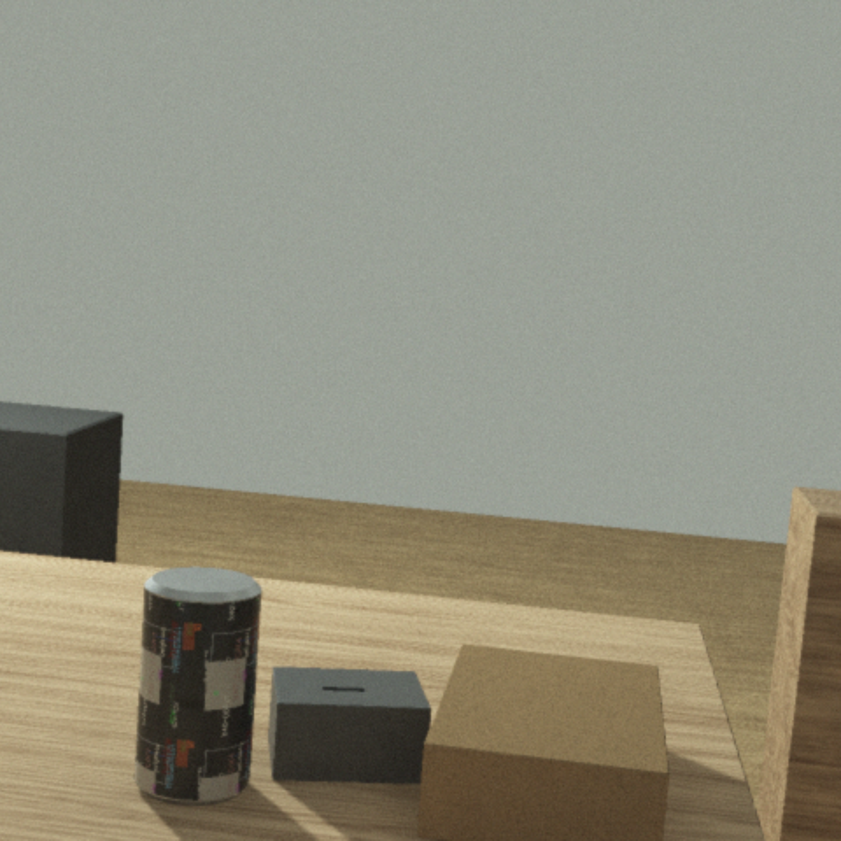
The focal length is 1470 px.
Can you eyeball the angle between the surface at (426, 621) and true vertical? 90°
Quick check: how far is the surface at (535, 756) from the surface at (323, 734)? 0.141 m
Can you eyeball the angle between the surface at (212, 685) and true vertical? 0°
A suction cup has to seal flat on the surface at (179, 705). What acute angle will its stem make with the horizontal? 0°
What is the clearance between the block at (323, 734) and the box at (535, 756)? 0.005 m
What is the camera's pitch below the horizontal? 7°
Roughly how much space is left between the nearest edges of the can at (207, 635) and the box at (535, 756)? 0.102 m
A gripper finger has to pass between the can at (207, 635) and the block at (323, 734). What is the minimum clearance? 0.015 m
